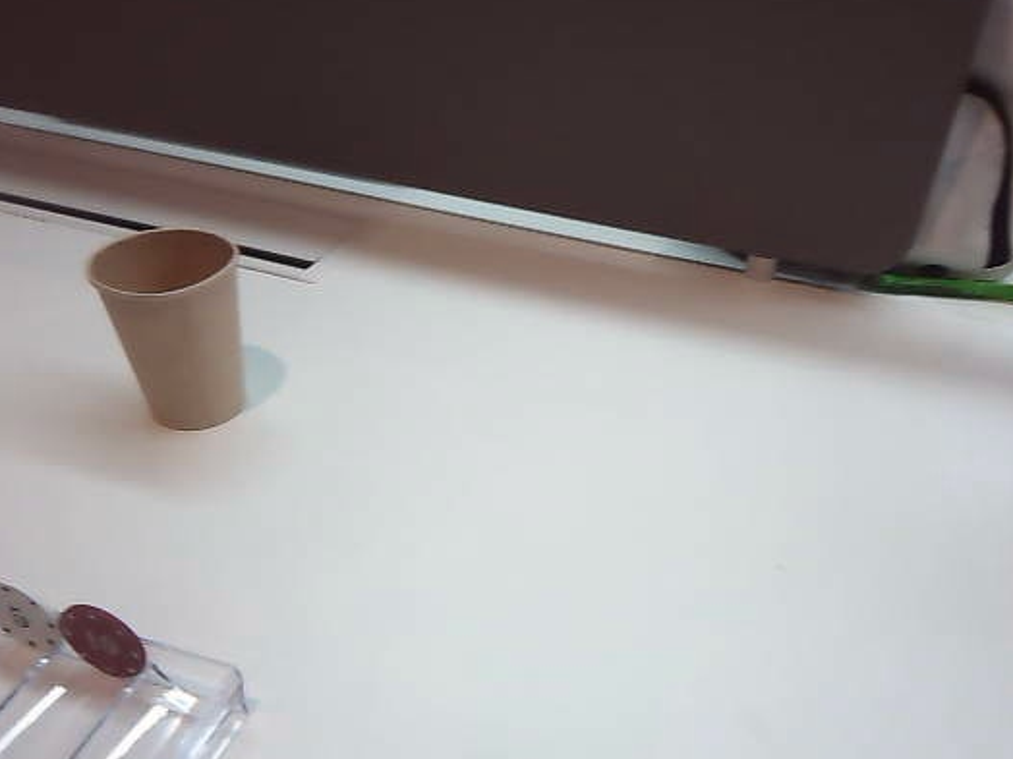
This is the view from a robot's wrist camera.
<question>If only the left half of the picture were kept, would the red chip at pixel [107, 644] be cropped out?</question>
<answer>no</answer>
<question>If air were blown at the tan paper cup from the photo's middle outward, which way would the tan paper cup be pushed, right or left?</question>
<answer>left</answer>
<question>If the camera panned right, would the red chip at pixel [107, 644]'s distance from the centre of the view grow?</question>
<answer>yes</answer>
